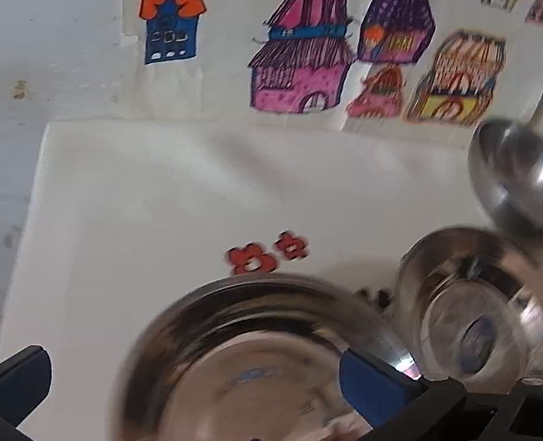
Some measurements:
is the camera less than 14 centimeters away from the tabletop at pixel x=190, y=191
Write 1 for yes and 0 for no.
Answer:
0
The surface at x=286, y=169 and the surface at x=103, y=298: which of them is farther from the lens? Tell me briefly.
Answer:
the surface at x=286, y=169
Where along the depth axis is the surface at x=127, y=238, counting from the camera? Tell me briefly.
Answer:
Somewhere near 27.5 centimeters.
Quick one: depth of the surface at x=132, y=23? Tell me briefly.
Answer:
Roughly 27.5 centimeters from the viewpoint.
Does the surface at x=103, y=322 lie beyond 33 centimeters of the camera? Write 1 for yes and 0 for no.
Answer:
0
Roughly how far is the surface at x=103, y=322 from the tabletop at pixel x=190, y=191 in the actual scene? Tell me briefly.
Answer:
~11.2 centimeters
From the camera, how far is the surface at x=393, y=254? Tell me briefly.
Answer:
Around 31.1 centimeters.
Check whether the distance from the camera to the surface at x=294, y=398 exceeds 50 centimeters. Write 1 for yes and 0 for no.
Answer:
0
